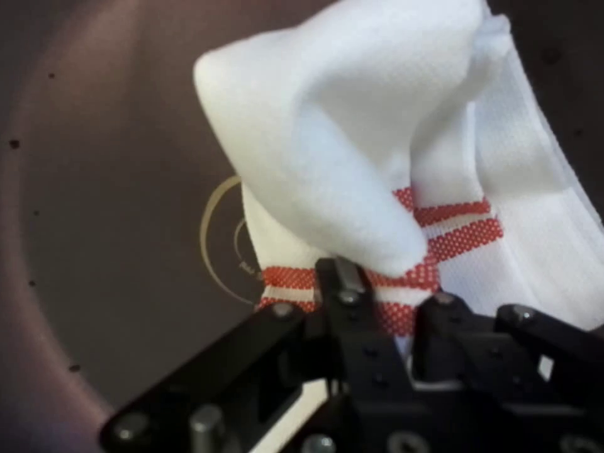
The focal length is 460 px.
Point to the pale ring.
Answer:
[204,229]

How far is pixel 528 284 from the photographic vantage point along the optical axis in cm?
16.6

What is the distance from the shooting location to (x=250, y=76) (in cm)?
11.7

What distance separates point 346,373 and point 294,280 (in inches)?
2.60

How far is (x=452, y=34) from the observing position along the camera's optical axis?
126 millimetres

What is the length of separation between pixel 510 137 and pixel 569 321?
0.228 feet

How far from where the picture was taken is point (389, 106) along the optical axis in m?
0.132

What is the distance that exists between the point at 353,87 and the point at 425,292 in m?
0.061

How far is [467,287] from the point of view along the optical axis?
16.0 centimetres

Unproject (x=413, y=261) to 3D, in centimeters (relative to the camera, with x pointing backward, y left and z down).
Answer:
(-13.6, -3.2, 1.0)

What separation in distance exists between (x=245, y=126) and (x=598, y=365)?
0.100 metres

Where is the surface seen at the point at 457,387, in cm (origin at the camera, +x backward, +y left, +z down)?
(-10.2, -3.4, 3.5)

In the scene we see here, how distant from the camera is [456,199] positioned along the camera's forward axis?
0.159 m

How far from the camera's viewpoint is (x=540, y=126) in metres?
0.161

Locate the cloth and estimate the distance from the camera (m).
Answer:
(357,126), 0.133 m

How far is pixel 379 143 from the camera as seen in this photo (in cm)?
14.0

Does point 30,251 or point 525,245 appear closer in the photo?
point 525,245

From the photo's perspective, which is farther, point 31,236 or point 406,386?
point 31,236

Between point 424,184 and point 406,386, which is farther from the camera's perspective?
point 424,184
